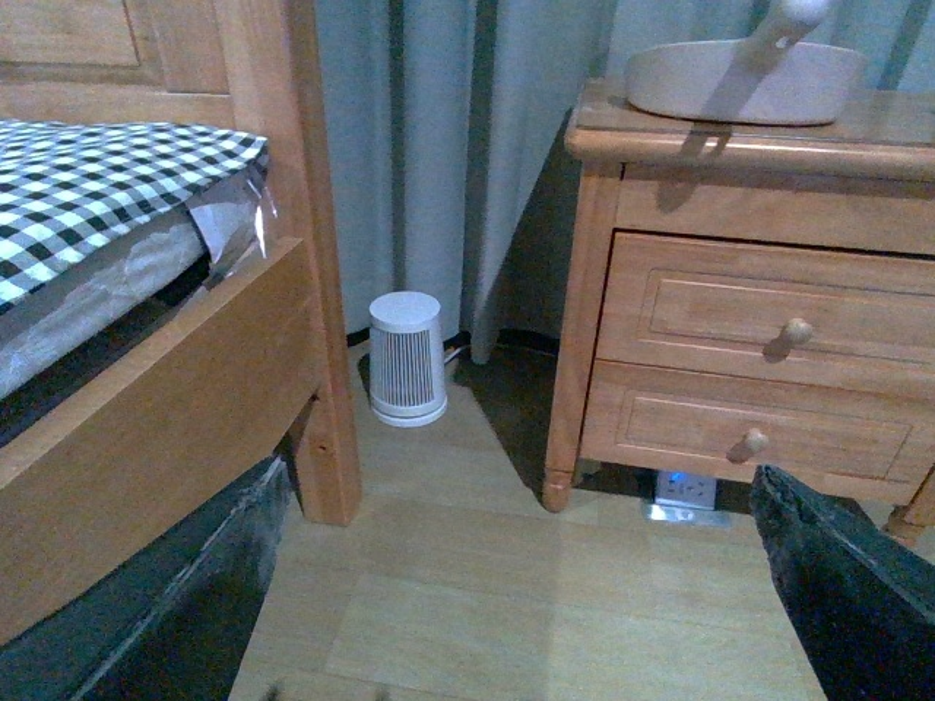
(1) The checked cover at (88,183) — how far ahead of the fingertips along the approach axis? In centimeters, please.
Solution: The checked cover is 27.0 cm ahead.
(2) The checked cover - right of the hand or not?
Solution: no
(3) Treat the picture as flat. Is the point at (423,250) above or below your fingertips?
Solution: In the picture, the point at (423,250) is above the fingertips.
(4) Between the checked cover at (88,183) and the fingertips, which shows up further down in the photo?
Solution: In the photo, the fingertips appear further down.
